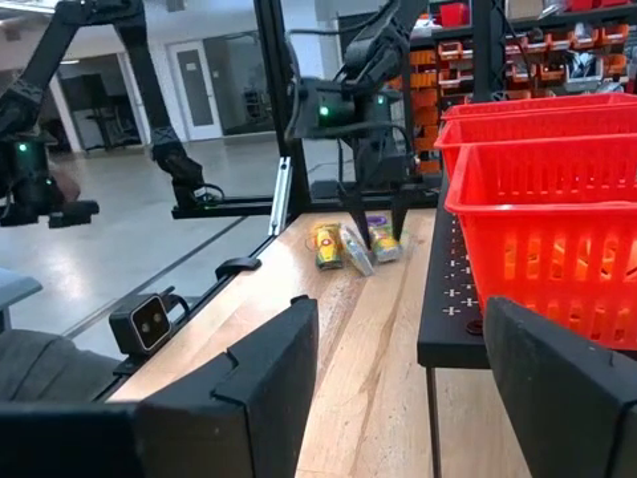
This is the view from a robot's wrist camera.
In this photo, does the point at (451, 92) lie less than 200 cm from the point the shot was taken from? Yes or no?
No.
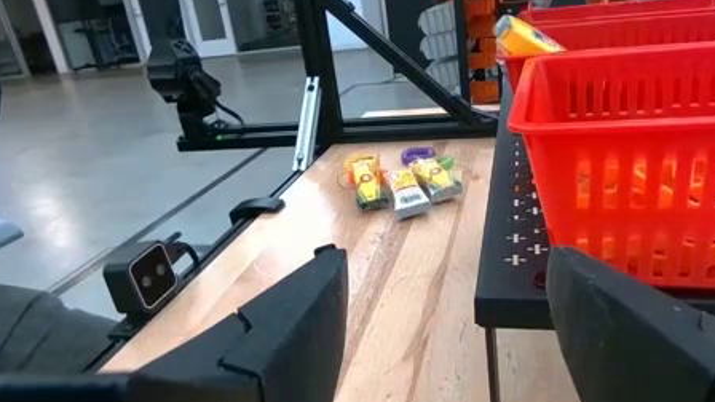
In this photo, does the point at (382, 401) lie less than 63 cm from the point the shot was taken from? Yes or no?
Yes.
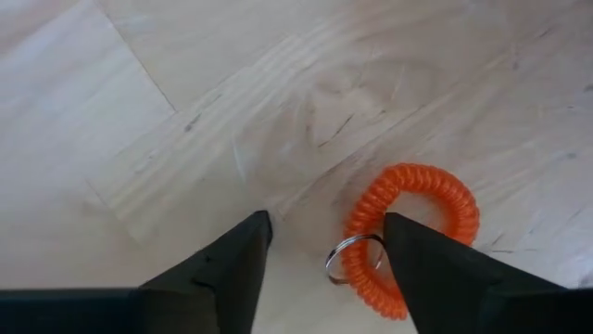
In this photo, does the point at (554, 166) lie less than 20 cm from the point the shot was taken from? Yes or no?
Yes.
